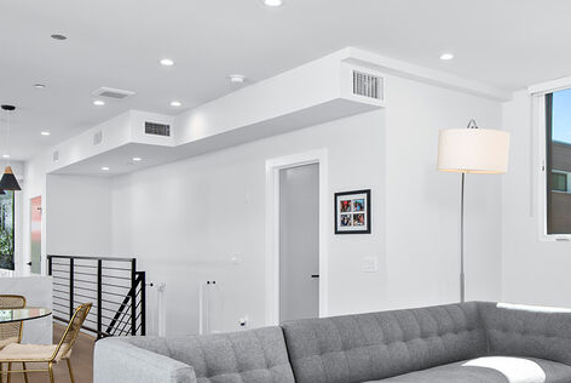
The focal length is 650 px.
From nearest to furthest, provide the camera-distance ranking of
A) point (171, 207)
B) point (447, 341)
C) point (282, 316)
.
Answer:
point (447, 341) < point (282, 316) < point (171, 207)

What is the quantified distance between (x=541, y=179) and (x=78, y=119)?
511 cm

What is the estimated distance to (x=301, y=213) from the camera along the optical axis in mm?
6501

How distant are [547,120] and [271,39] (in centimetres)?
265

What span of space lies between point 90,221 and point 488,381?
303 inches

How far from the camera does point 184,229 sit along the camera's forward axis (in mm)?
8054

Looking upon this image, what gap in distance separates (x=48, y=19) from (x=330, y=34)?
1.84m

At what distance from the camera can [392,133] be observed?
5.19m

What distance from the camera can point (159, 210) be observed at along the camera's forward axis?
8.76 m

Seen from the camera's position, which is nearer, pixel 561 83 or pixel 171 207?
pixel 561 83

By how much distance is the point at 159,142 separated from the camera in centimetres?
734

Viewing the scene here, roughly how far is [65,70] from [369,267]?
299 centimetres

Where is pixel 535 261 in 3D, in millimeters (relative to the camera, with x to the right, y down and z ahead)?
(2243, 622, 5564)

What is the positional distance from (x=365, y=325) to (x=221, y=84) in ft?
9.93

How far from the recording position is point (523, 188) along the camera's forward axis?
5.74 meters

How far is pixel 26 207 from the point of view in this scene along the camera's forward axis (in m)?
11.0

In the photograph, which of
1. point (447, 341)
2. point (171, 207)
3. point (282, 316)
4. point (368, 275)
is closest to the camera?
point (447, 341)

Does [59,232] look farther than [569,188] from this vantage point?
Yes

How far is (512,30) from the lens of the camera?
4424mm

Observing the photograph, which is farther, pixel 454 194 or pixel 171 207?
pixel 171 207

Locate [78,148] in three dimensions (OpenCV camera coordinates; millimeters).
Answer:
(-2558, -497, 8667)

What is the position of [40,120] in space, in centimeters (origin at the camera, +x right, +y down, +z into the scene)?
(-273, -76, 790)

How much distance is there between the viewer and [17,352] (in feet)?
14.5
